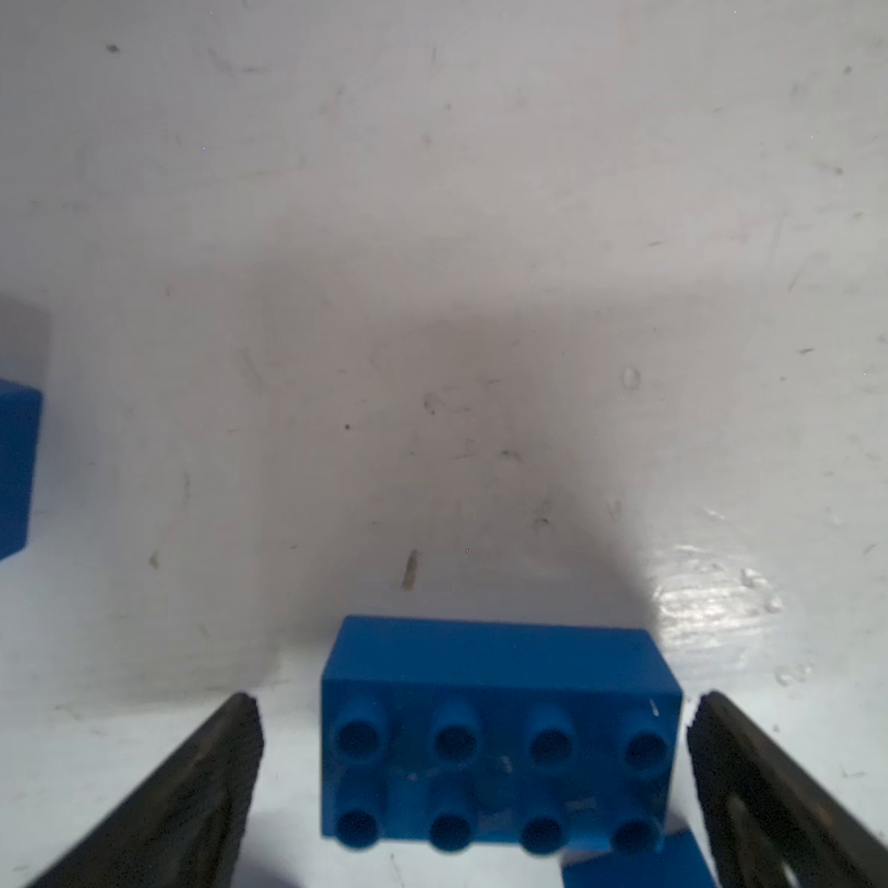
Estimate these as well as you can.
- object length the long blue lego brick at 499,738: 2.4 inches
